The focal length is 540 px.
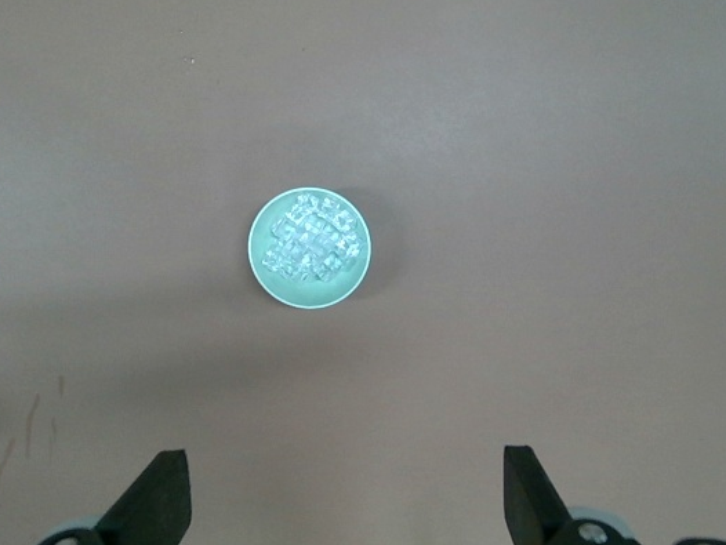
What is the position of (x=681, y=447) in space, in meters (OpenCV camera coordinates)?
(0.421, 0.232, 0.690)

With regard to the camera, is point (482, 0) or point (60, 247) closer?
point (482, 0)

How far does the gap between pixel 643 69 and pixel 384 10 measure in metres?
0.314

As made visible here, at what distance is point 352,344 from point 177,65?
15.11 inches

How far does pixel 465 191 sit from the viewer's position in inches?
24.94

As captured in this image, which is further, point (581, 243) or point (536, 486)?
point (581, 243)

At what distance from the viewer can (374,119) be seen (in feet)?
2.032

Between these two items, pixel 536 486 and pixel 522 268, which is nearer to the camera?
pixel 536 486

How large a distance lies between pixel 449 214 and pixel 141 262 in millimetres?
372

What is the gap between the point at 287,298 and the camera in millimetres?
609

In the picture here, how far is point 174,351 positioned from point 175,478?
0.550m

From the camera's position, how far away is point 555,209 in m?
0.637

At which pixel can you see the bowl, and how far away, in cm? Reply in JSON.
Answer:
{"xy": [268, 276], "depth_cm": 61.1}

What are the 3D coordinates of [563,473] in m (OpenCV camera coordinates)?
(0.264, 0.265, 0.694)

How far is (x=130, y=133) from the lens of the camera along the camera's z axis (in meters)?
0.621

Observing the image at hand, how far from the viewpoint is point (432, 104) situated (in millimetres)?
617

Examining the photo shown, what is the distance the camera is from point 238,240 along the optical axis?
64.1cm

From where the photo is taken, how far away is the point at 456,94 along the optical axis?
24.21 inches
